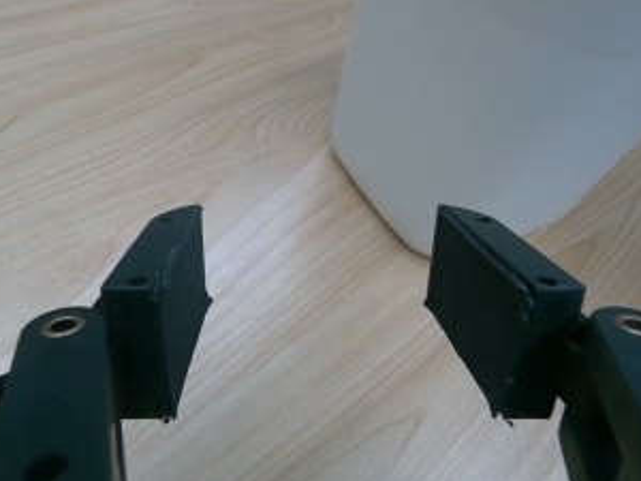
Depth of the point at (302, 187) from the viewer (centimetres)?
Approx. 23 centimetres

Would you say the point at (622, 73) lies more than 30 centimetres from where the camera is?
No

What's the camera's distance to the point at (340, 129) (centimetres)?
Approx. 23 centimetres

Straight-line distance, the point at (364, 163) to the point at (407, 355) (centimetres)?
Approx. 9 centimetres

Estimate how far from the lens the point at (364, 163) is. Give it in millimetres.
Approx. 218 millimetres

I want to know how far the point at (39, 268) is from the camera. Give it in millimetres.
Approx. 173 millimetres

